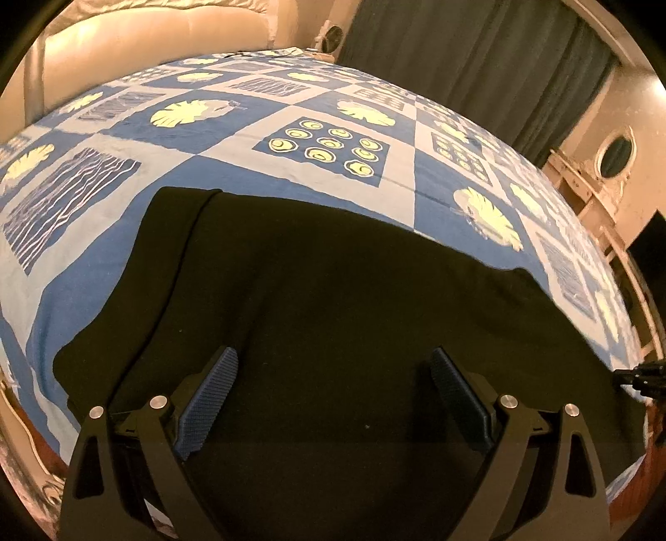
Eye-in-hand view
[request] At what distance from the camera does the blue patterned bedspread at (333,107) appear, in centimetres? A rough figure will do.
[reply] Maybe 41 centimetres.
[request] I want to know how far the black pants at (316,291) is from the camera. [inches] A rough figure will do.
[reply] It's 5 inches away.
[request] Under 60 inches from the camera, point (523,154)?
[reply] no
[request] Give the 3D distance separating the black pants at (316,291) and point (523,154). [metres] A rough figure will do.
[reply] Somewhere around 3.37 metres.
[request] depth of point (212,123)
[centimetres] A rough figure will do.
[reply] The depth is 27 centimetres.
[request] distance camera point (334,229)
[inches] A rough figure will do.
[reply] Point (334,229) sits about 6 inches away.
